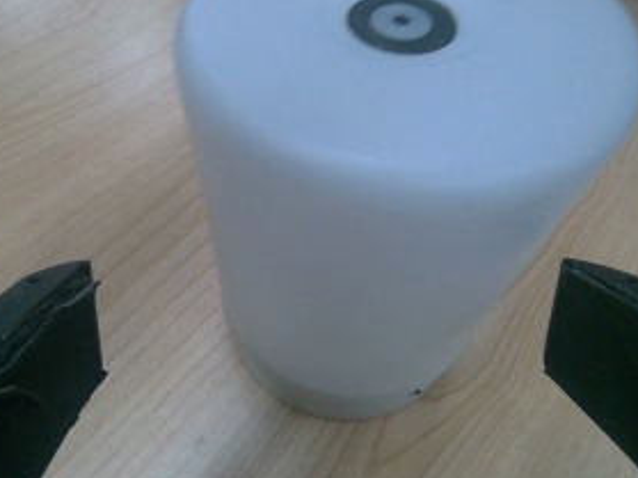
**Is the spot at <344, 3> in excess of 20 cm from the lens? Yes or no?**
No.

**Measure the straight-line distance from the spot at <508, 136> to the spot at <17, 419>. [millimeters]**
I'd say 81 mm.

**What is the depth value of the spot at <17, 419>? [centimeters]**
I'd say 6.1 cm.

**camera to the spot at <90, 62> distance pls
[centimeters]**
I'd say 26.2 cm.

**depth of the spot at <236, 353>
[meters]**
It's about 0.178 m away.

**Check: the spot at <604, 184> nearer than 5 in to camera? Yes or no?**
No.

